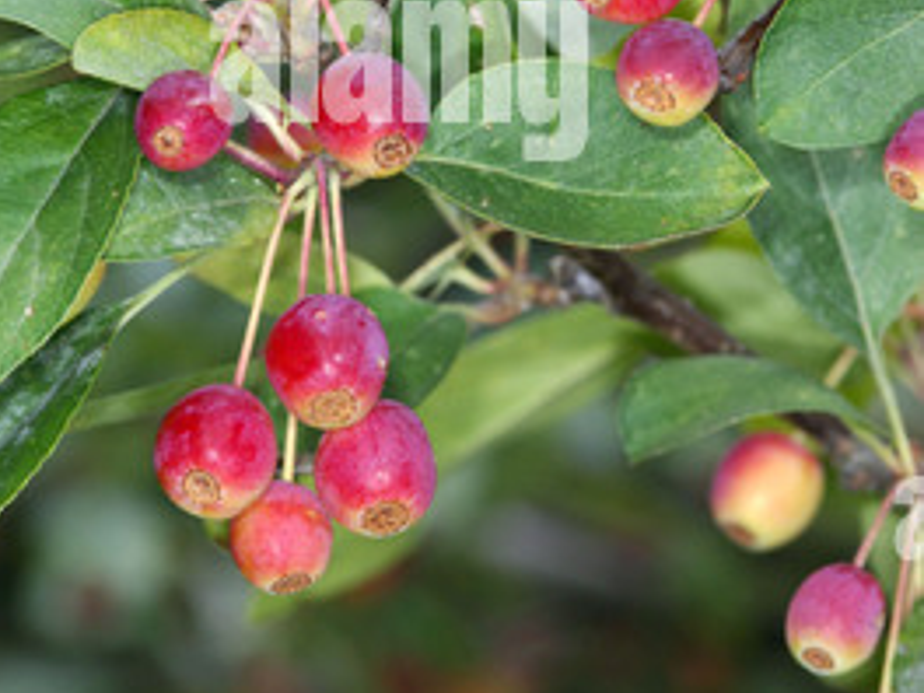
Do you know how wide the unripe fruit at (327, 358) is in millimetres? 11 mm
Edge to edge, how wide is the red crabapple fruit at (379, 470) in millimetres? 11 mm
